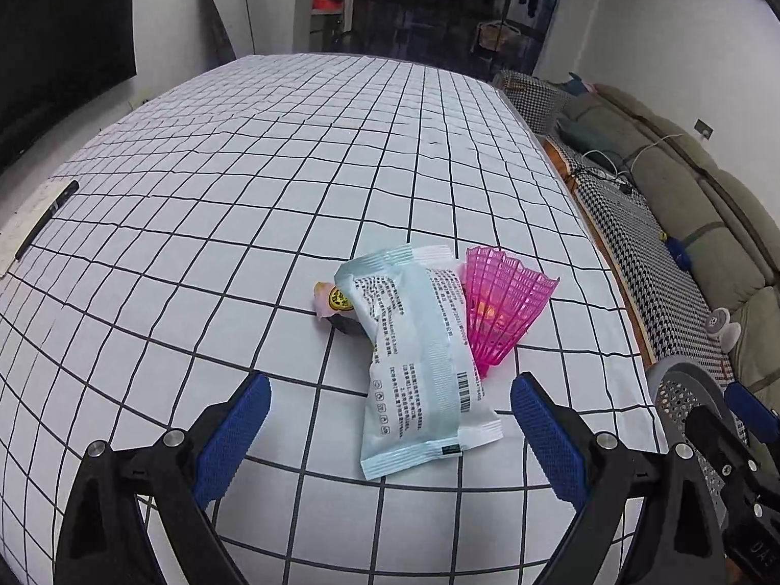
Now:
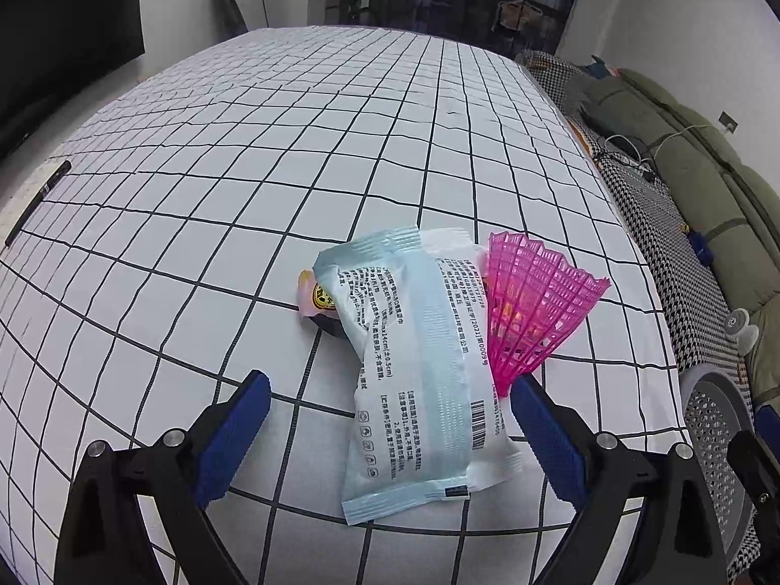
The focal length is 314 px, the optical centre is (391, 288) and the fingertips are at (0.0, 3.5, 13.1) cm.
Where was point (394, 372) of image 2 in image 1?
[399, 350]
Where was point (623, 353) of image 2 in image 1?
[588, 344]
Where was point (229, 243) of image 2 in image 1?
[248, 261]
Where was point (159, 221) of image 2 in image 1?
[180, 241]
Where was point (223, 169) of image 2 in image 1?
[235, 196]
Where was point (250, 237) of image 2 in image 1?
[267, 256]
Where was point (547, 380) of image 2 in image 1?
[520, 364]
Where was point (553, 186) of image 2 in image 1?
[524, 206]
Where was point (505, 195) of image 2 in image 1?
[481, 217]
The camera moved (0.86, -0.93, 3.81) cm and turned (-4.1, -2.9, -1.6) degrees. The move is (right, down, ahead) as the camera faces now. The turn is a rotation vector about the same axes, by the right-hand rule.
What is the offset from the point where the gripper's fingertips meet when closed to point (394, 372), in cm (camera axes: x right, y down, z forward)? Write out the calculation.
Same point in image 1: (399, 350)
Lens distortion: small
Without the rotation = (399, 350) rotated by (4.1, 2.9, 1.6) degrees = (413, 327)
Disparity in y = 327 − 372 = -45 px
Pixels from centre = 327 − 288 = 39 px
Depth = (focal length × move down − pixels from centre × move ahead) / disparity = (314 × (-0.93) − 39 × 3.81) / (-45) = (-292.02 − 148.59) / (-45) = -440.61 / (-45) = 9.8 cm
Right of the camera = (x − centre x) × depth / focal length = (394 − 391) × 9.8 / 314 = 0.1 cm
Down from the camera = (y − centre y) × depth / focal length = (372 − 288) × 9.8 / 314 = 2.6 cm
From the fingertips = (right, down, depth) − fingertips = (0.1, 2.6, 9.8) − (0.0, 3.5, 13.1) = (0.1, -0.9, -3.3) cm
If I closed now, would that point be between the fingertips? maybe
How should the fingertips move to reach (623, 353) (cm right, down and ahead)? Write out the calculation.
Same point in image 1: (588, 344)
Lens distortion: too large to triangulate
Depth ≈ 15.9 cm
Right of the camera ≈ 15.0 cm
Down from the camera ≈ 4.2 cm
From the fingertips = (right, down, depth) − fingertips = (15.0, 4.2, 15.9) − (0.0, 3.5, 13.1) = (15.0, 0.7, 2.8) cm
If I closed now, would that point be between the fingertips? no
